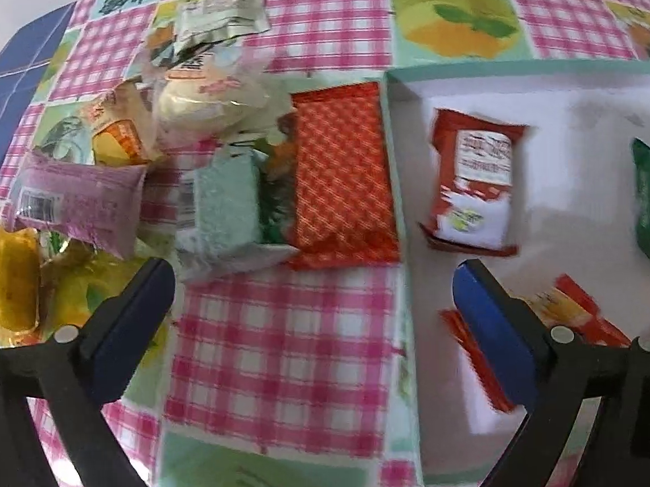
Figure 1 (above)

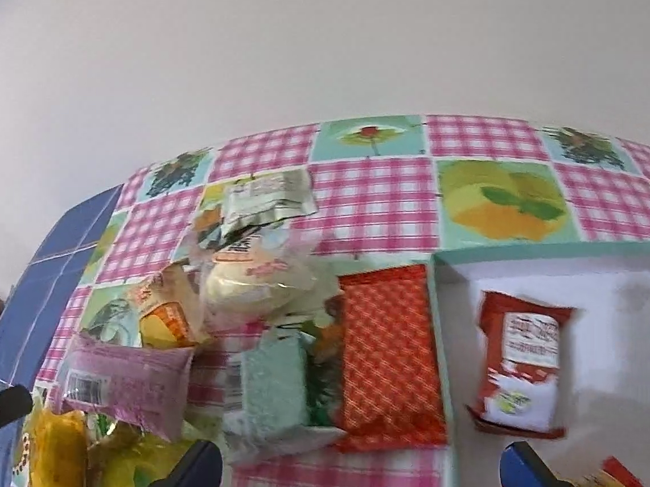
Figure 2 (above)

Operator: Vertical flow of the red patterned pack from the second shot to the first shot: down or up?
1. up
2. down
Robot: 1.
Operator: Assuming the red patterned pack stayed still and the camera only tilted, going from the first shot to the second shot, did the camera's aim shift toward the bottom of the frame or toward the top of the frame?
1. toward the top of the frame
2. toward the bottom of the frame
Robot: 1.
